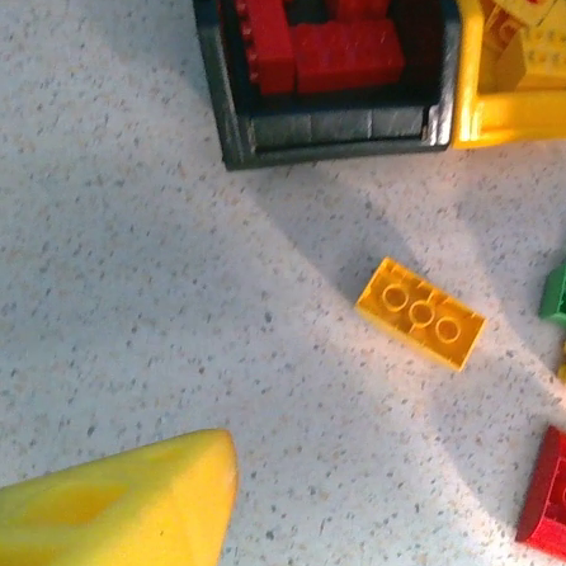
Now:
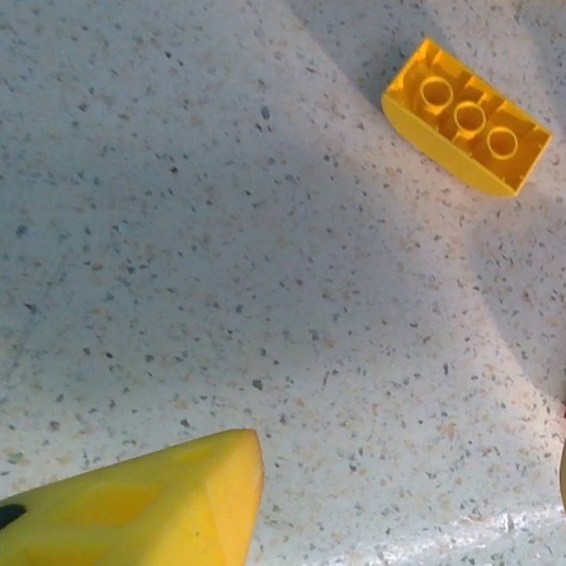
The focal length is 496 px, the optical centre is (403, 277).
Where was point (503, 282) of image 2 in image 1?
[459, 431]
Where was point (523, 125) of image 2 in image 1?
[463, 313]
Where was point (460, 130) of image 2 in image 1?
[414, 323]
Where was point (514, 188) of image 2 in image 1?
[459, 364]
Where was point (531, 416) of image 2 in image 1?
[489, 541]
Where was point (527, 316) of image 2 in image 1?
[480, 457]
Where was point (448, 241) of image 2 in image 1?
[413, 403]
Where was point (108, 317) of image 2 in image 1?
hidden
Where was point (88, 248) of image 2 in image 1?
[139, 438]
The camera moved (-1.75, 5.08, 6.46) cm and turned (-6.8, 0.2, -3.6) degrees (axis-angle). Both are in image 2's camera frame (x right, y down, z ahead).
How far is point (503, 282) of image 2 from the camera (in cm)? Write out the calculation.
Match in image 1: (459, 431)
Lens distortion: small
Without the rotation = (459, 431) rotated by (6.8, -0.2, 3.6) degrees = (448, 371)
Parallax in y = 371 - 282 = 89 px
Pixels from centre = 371 - 277 = 94 px
Depth = (focal length * move down - pixels from centre * move ahead) / parallax = (496 * 5.08 - 94 * 6.46) / 89 = (2519.68 - 607.24) / 89 = 1912.44 / 89 = 21.5 cm
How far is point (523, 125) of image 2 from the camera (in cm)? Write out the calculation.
Match in image 1: (463, 313)
Lens distortion: small
Without the rotation = (463, 313) rotated by (6.8, -0.2, 3.6) degrees = (461, 258)
Parallax in y = 258 - 125 = 133 px
Pixels from centre = 258 - 277 = -19 px
Depth = (focal length * move down - pixels from centre * move ahead) / parallax = (496 * 5.08 - (-19) * 6.46) / 133 = (2519.68 - (-122.74)) / 133 = 2642.42 / 133 = 19.9 cm
